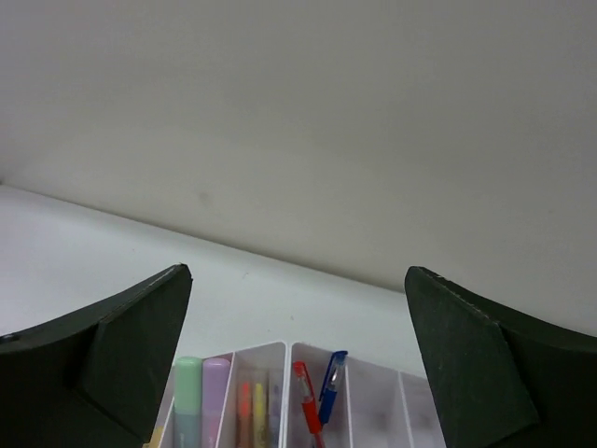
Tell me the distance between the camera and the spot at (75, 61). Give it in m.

0.473 meters

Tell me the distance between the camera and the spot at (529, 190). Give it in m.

0.369 meters

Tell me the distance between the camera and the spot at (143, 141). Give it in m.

0.520 meters

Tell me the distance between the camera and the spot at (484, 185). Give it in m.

0.383 meters

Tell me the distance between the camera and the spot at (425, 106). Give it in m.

0.355 meters

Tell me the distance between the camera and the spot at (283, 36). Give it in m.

0.361 meters

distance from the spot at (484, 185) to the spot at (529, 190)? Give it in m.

0.042 meters

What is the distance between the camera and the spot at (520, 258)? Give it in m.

0.420 meters

